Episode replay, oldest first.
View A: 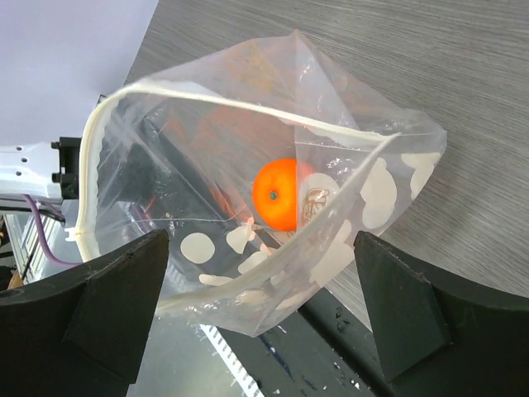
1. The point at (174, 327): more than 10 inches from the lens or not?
yes
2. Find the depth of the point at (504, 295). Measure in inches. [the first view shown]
2.9
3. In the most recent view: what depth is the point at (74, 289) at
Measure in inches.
3.0
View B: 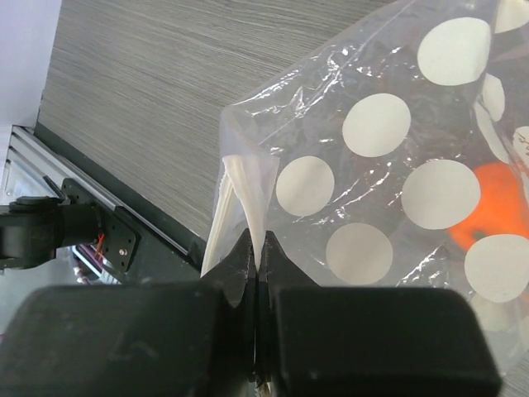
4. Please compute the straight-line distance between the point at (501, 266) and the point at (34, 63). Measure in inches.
30.6
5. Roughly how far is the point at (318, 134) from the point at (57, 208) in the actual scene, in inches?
14.4
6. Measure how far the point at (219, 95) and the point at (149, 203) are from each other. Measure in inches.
7.4
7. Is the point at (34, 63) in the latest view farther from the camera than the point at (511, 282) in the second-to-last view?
yes
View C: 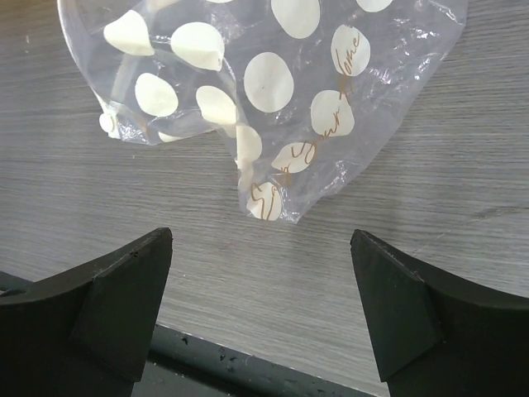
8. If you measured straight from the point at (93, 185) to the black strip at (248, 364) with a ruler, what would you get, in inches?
10.6
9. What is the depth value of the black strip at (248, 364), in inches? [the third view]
12.2
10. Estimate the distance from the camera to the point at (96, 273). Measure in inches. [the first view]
3.5
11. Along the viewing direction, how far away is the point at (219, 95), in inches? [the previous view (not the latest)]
15.4
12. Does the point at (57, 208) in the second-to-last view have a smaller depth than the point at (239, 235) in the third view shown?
no
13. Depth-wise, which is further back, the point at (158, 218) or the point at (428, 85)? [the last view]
point at (158, 218)
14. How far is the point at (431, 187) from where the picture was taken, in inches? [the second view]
10.5
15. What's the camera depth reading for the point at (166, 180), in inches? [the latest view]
13.3
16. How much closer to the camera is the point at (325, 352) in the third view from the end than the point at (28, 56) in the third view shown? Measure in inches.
4.7
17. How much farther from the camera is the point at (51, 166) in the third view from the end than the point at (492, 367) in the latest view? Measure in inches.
13.4
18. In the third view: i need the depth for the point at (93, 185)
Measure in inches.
15.2
